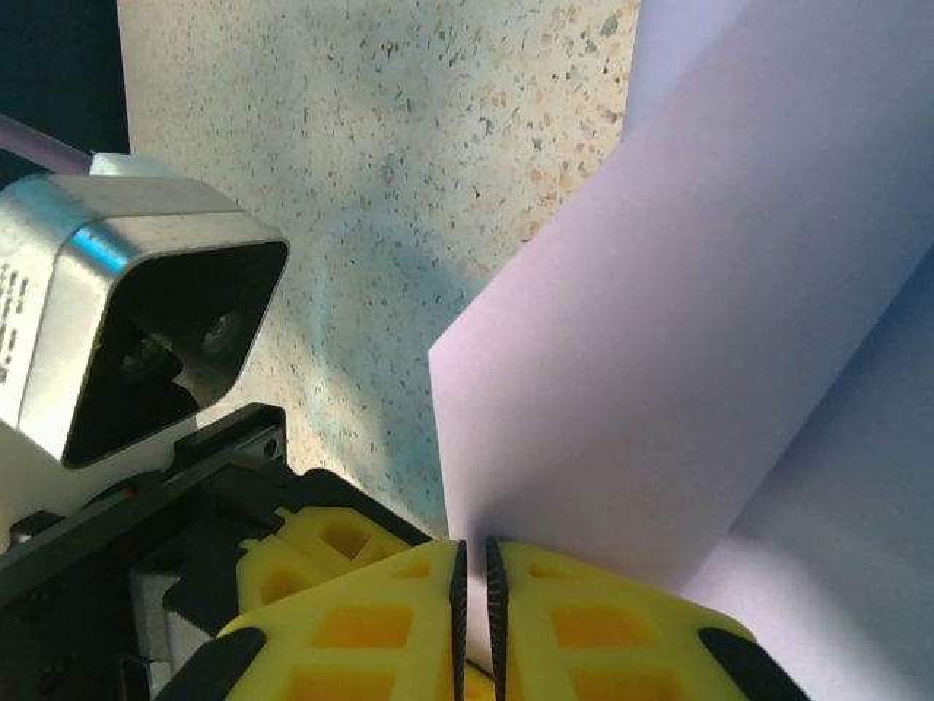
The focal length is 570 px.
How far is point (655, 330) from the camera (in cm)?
7.7
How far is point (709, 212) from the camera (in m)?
0.07
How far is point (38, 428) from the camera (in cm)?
8.7
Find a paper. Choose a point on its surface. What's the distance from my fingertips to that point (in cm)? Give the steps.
Where the fingertips would meet: pixel (477, 568), depth ≈ 9.3 cm
Paper: pixel (631, 376), depth ≈ 8.0 cm
Ahead = object depth - fingertip depth = 8.0 - 9.3 = -1.3 cm
Right of the fingertips ≈ 2.1 cm
Down from the fingertips ≈ -3.2 cm
Straight-line distance = sqrt(ahead^2 + right^2 + down^2) = sqrt((-1.3)^2 + 2.1^2 + (-3.2)^2) = 4.0 cm
